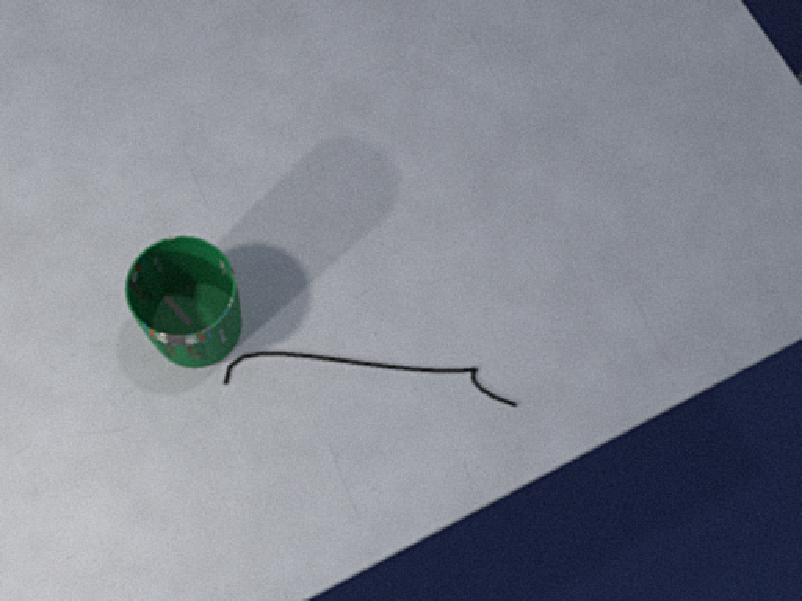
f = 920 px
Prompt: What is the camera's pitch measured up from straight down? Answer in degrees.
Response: 19°.

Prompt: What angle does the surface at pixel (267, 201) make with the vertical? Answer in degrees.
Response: 90°.

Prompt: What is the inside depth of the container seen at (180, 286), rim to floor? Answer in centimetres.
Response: 11.5 cm.

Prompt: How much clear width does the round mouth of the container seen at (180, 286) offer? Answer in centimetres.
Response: 9.5 cm.

